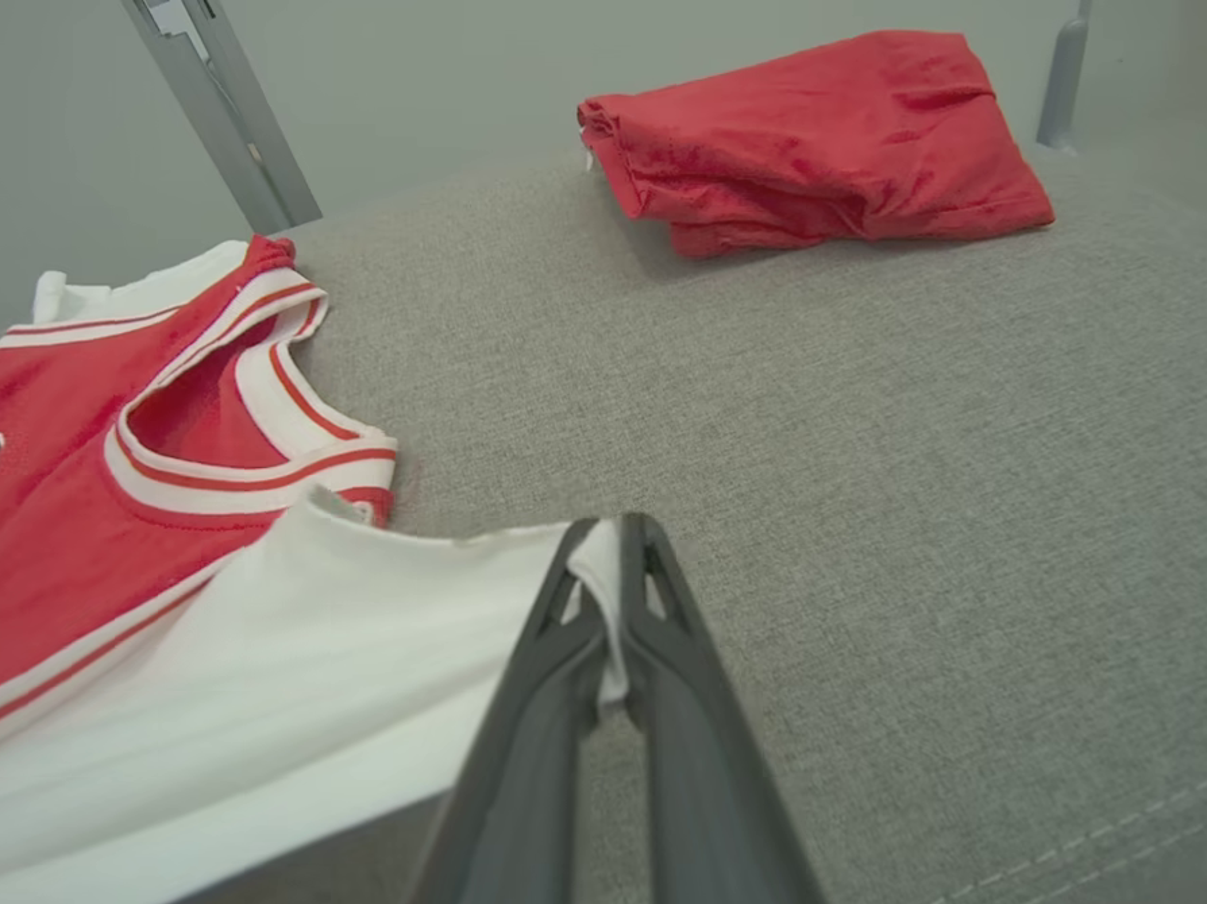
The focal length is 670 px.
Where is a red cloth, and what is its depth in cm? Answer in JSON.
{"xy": [790, 153], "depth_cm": 24.7}
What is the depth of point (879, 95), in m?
0.280
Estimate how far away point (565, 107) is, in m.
0.733
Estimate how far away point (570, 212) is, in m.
0.337
